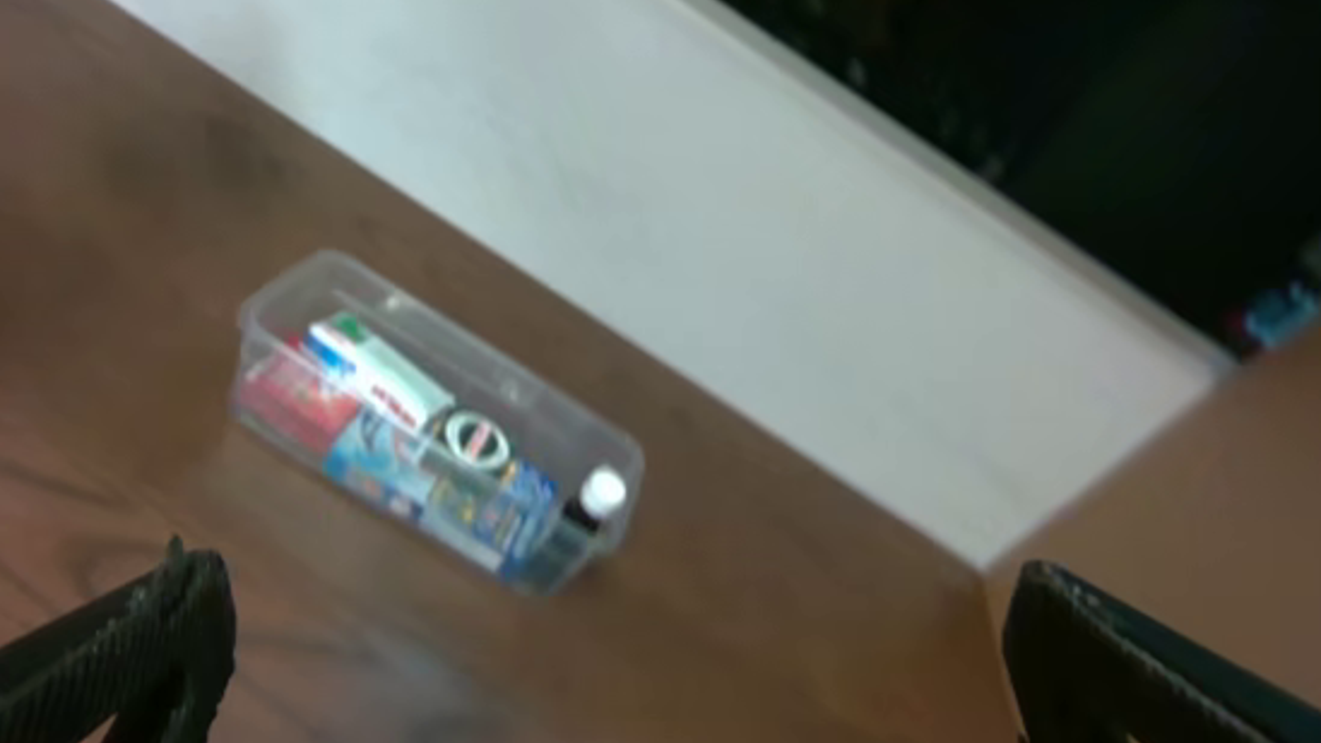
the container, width 15.7 centimetres
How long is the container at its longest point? 31.9 centimetres
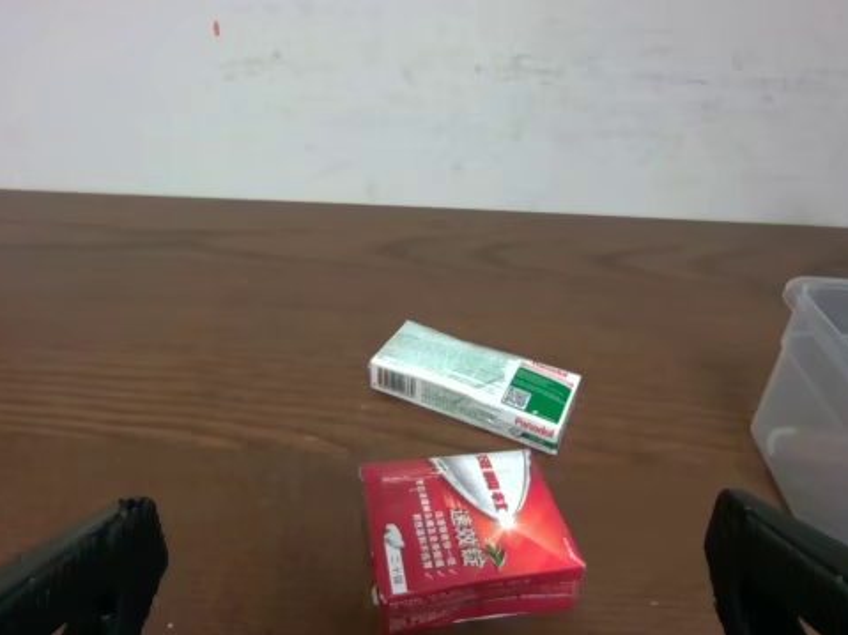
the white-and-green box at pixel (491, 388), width 4.6 centimetres
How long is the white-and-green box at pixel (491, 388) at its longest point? 11.7 centimetres
